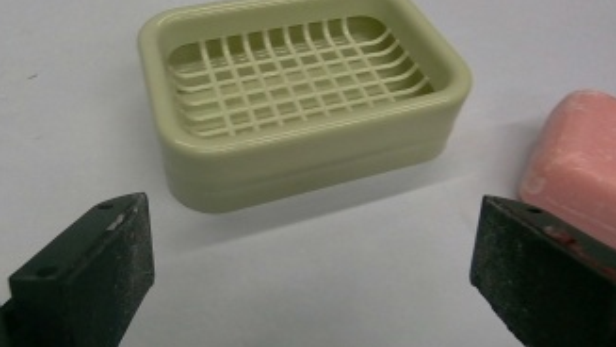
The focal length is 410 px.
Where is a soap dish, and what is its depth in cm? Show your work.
Pixel: (302, 95)
Endpoints: (155, 120), (455, 53)
Apparent size = √((455 − 155)² + (120 − 53)²) = 307 px
Actual size ≈ 12.0 cm
Depth = focal length × actual size / apparent size = 410 × 12.0 / 307 = 16.0 cm
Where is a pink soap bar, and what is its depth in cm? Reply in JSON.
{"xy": [613, 180], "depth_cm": 13.7}
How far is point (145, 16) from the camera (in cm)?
22.4
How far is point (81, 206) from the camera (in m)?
0.156
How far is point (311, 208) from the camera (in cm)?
16.0
